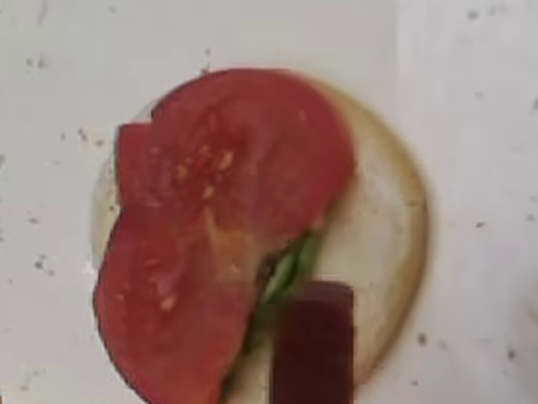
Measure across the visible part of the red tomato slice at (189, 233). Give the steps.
Physical size ≈ 8.5 cm
Endpoints: (114, 364), (282, 73)
Apparent size = √((282 − 114)² + (364 − 73)²) = 336 px
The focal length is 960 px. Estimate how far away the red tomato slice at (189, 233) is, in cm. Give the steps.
Depth = focal length × physical size ÷ apparent size = 960 × 8.5 ÷ 336 = 24.3 cm
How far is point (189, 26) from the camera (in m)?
0.261
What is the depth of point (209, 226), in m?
0.232
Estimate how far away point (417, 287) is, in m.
0.237
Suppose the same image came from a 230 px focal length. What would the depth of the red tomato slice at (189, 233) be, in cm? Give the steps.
Depth = focal length × physical size ÷ apparent size = 230 × 8.5 ÷ 336 = 5.8 cm
